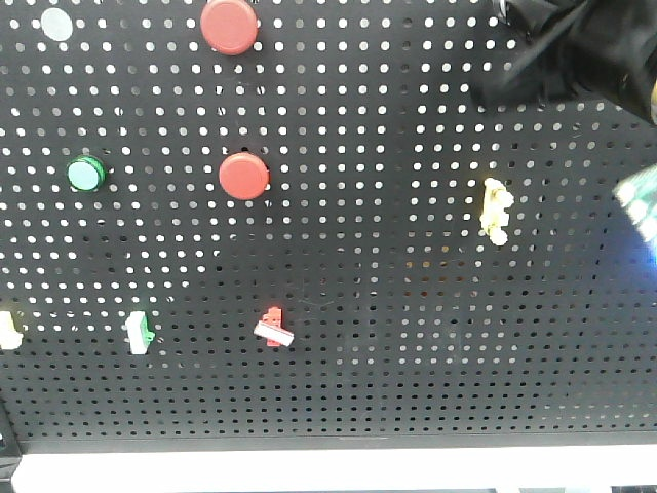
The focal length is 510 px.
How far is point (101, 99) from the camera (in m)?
0.39
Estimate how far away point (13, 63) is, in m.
0.38
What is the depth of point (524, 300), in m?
0.48
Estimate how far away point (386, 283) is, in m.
0.47
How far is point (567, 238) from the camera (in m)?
0.46
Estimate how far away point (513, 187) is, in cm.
43.6
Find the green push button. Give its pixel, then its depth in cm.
(84, 174), 40.5 cm
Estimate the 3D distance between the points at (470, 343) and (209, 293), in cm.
25.9
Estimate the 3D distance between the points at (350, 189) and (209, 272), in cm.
14.9
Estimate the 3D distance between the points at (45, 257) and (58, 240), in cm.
2.1
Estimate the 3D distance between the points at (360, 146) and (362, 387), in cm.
25.5
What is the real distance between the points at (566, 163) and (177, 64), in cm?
32.5
